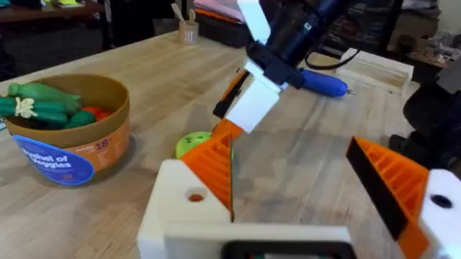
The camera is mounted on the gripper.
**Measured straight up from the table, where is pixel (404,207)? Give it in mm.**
214

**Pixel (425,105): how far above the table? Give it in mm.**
130

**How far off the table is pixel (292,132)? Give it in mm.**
0

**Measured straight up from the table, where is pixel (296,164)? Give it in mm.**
0

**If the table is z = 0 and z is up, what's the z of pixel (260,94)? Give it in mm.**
148

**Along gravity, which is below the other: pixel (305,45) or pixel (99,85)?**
pixel (99,85)

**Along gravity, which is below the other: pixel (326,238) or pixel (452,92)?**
pixel (452,92)

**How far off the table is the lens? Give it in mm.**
282

